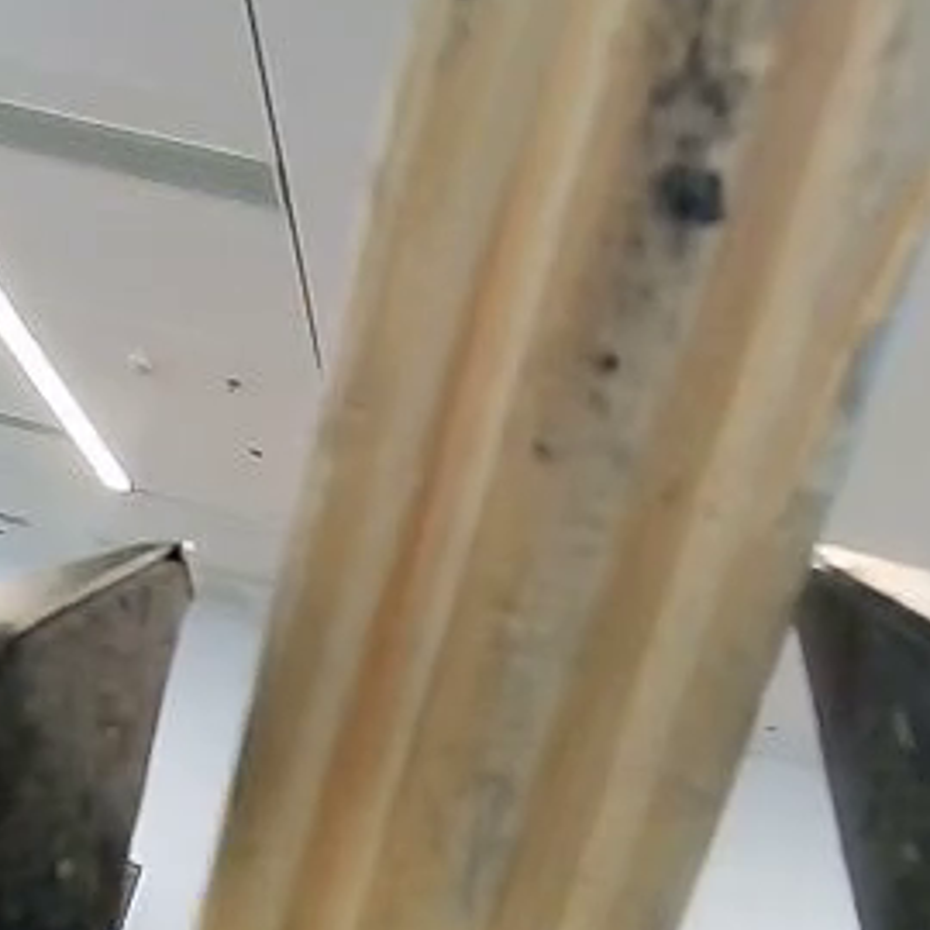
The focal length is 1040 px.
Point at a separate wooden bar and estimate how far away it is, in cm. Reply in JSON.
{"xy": [669, 153], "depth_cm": 7.5}
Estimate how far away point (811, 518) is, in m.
0.082
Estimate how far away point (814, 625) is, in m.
0.085
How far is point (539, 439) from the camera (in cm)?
7.7
